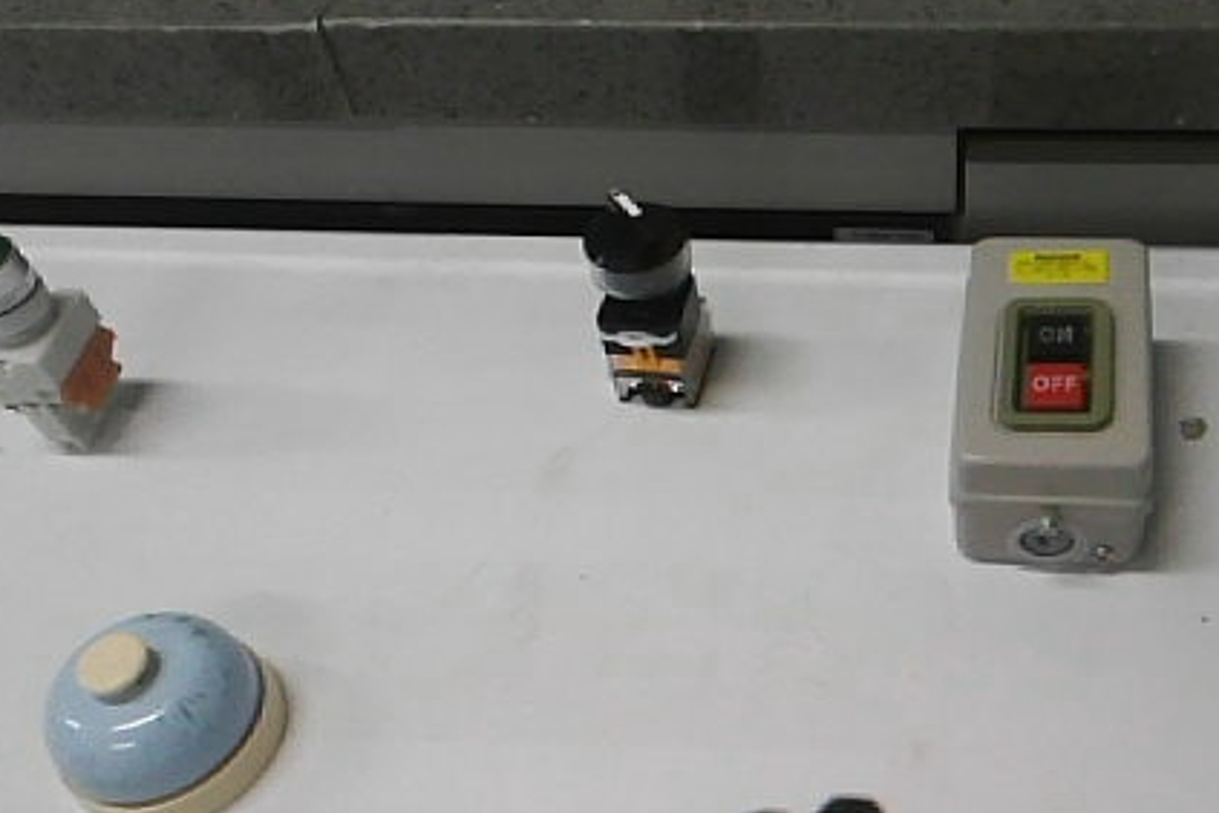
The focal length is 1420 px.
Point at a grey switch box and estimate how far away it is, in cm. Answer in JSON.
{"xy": [1050, 425], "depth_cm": 40.9}
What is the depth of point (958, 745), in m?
0.405
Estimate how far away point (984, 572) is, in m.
0.443
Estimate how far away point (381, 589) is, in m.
0.459
